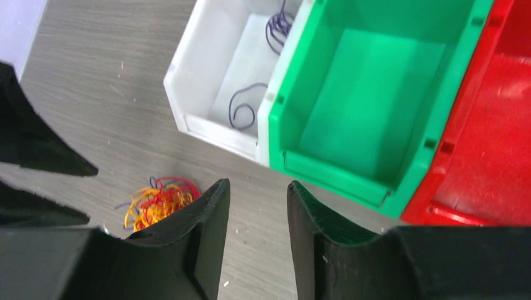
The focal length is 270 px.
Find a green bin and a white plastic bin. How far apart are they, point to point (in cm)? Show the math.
Green bin: at (360, 112), depth ≈ 27.1 cm
White plastic bin: at (225, 59), depth ≈ 32.5 cm
Gap in the image plane ≈ 15.9 cm
Depth gap = 32.5 - 27.1 = 5.4 cm
Total distance = √(gap in the image plane² + depth gap²) = √(15.9² + 5.4²) = 16.8 cm
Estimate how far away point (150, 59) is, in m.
0.39
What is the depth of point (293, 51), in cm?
22.4
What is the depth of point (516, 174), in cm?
21.8
